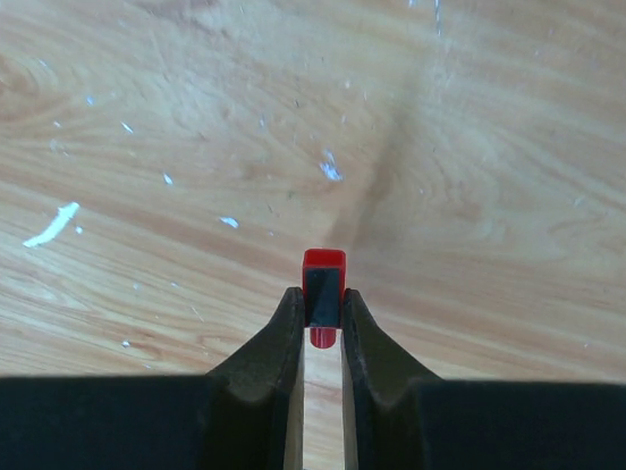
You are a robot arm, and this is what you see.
[request] Compute the depth of pixel (23, 125) in camera coordinates. Answer in millimeters. Roughly is fine.
[reply] Looks like 154 mm.
[request] What's the depth to pixel (529, 136) in millimeters? Roughly is fine.
[reply] Close to 137 mm.
[request] Can you tell how far pixel (72, 133) is from the camera in millimeters? Roughly is fine.
[reply] It's about 154 mm away.
[request] Distance of pixel (527, 175) relative to pixel (143, 354) in millimeters? Roughly is fine.
[reply] I'd say 179 mm.
[request] Tell me the distance from the viewpoint to pixel (532, 208). Answer in millimeters. Roughly is fine.
[reply] I'd say 149 mm.
[request] Out of pixel (527, 175) and pixel (143, 354), which one is the farther away?
[reply] pixel (143, 354)
[request] What's the range from the camera to pixel (36, 164) in millimeters? Roughly is fine.
[reply] 161 mm, roughly.
